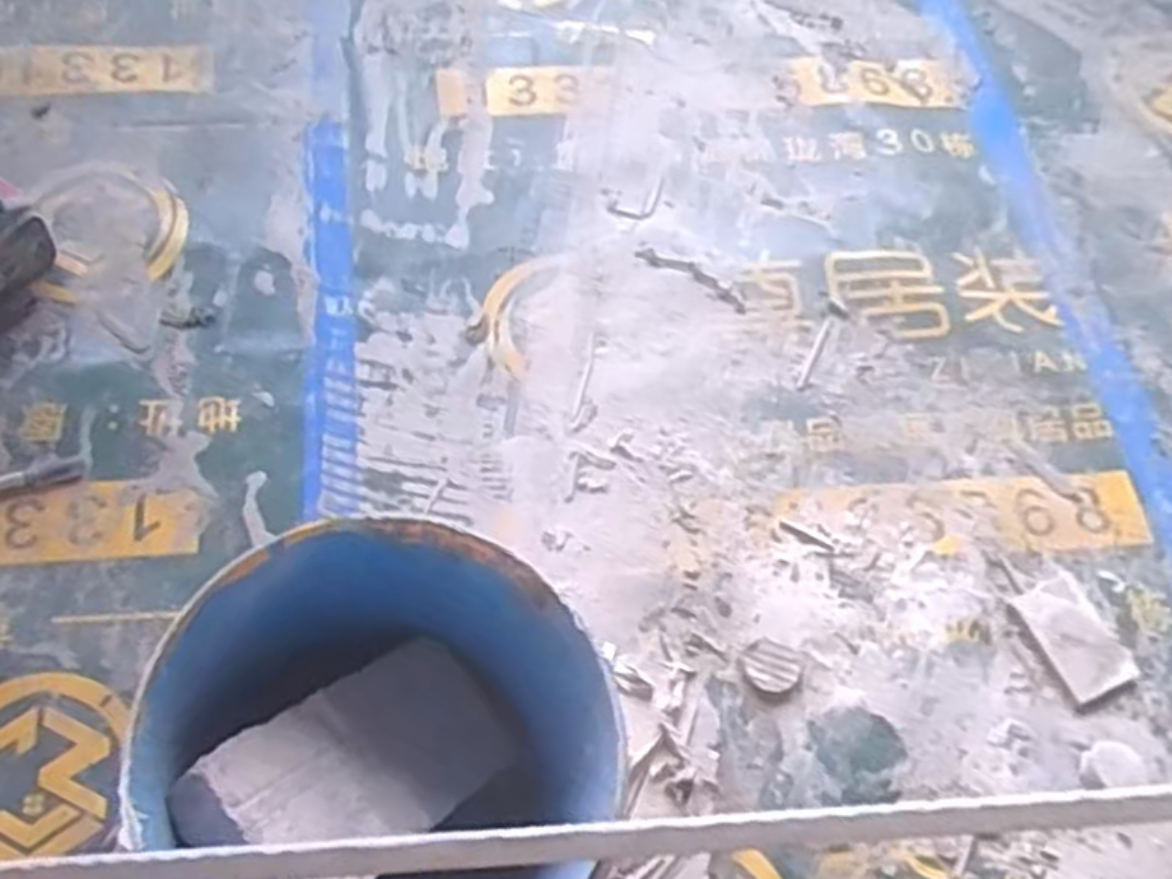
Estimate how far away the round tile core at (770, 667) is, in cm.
74.4
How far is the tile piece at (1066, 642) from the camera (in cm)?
77.2
